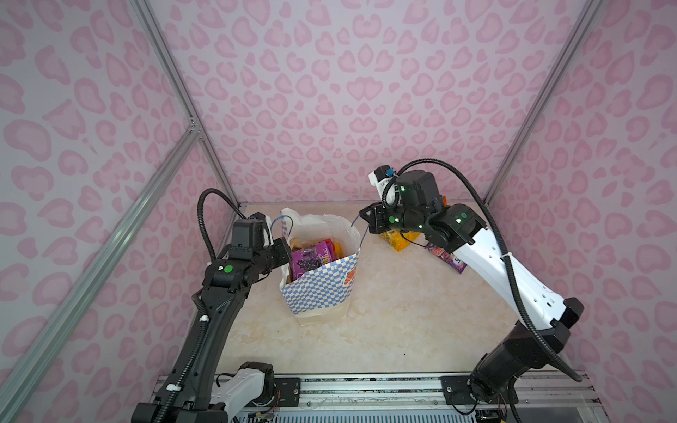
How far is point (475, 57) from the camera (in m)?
0.823
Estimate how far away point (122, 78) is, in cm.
66.4
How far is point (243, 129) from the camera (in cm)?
97.9
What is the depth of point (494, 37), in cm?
78.0
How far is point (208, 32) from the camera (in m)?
0.759
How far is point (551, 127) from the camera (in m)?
0.891
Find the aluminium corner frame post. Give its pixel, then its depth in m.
(165, 51), 0.757 m
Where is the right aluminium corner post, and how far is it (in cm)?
(592, 7), 70.0 cm
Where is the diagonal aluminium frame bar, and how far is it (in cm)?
(83, 284), 53.5 cm
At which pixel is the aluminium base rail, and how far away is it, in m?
(323, 393), 0.761 m
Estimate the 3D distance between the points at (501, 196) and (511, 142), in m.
0.249
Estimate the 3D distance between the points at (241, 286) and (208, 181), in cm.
73.2
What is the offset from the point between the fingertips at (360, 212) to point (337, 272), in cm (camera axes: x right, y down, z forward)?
-6.2, 16.2, 3.3
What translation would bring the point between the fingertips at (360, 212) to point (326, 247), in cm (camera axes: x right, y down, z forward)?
-9.9, 10.0, 11.5
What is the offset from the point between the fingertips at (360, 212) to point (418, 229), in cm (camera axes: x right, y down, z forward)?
10.8, 4.1, -15.3
